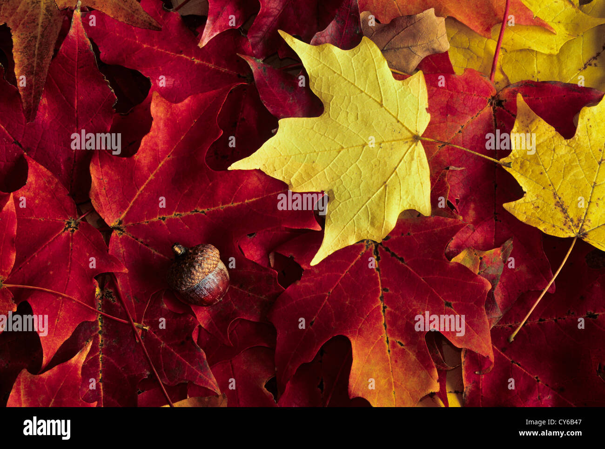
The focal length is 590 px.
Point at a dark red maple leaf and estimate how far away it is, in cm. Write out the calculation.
Pixel: (189, 209)
Opposite edges: (152, 100), (252, 320)
Size in pixels = √((252 − 152)² + (320 − 100)²) = 242 px
Real size ≈ 8.5 cm
Distance from the camera = focal length × real size ÷ size in pixels = 590 × 8.5 ÷ 242 = 20.7 cm
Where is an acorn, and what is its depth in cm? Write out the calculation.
Pixel: (198, 275)
Opposite edges: (175, 243), (218, 301)
Size in pixels = √((218 − 175)² + (301 − 243)²) = 72 px
Real size ≈ 2.5 cm
Distance from the camera = focal length × real size ÷ size in pixels = 590 × 2.5 ÷ 72 = 20.5 cm
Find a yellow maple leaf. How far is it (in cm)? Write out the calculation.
Pixel: (352, 144)
Opposite edges: (347, 51), (358, 240)
Size in pixels = √((358 − 347)² + (240 − 51)²) = 189 px
Real size ≈ 6.4 cm
Distance from the camera = focal length × real size ÷ size in pixels = 590 × 6.4 ÷ 189 = 20.0 cm
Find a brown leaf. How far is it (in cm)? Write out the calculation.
Pixel: (407, 38)
Opposite edges: (363, 34), (447, 38)
Size in pixels = √((447 − 363)² + (38 − 34)²) = 84 px
Real size ≈ 3.1 cm
Distance from the camera = focal length × real size ÷ size in pixels = 590 × 3.1 ÷ 84 = 21.8 cm
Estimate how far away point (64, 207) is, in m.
0.206
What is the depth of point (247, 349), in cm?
22.4
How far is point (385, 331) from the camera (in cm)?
21.2
